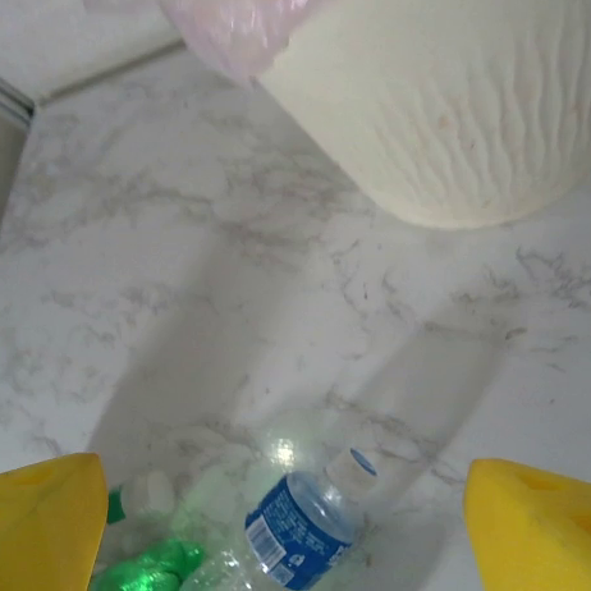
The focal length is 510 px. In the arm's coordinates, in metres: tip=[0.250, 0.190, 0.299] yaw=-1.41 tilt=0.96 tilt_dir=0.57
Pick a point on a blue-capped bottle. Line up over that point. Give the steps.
Blue-capped bottle: pixel (301, 528)
Going straight down, the gripper lands at: (506, 505)
Gap right in the picture: about -0.115 m
Gap up in the picture: about -0.014 m
Picture right, in the arm's axes = (cos(yaw), sin(yaw)) = (cos(-1.41), sin(-1.41)) = (0.160, -0.987)
Picture up, in the arm's axes = (-sin(yaw), cos(yaw)) = (0.987, 0.160)
Move = gap right * picture right + gap up * picture up = -0.115 * (0.160, -0.987) + (-0.014) * (0.987, 0.160) = (-0.032, 0.111) m
Goal = tip + move = (0.250, 0.190) + (-0.032, 0.111) = (0.218, 0.301) m
Distance to move = sqrt((-0.032)^2 + 0.111^2) = 0.116 m
Lined up to begin with (within 0.02 m)? 0.116 >= 0.02, so no
